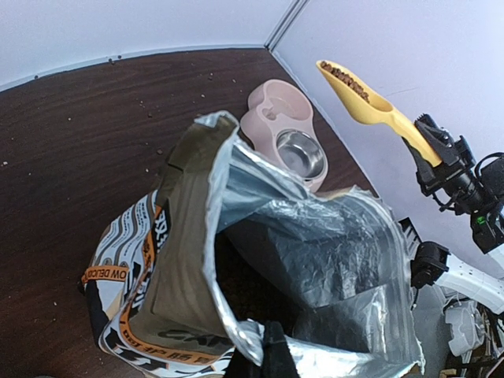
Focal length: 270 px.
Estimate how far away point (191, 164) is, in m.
0.11
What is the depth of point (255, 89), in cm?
59.3
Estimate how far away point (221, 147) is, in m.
0.10
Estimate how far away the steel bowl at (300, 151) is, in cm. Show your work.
Real size ≈ 11.7 cm
Edge pixels: (277, 137), (324, 169)
Size in pixels = √((324 - 277)² + (169 - 137)²) = 57 px
Depth = focal length × real size / size in pixels = 270 × 11.7 / 57 = 55.4 cm
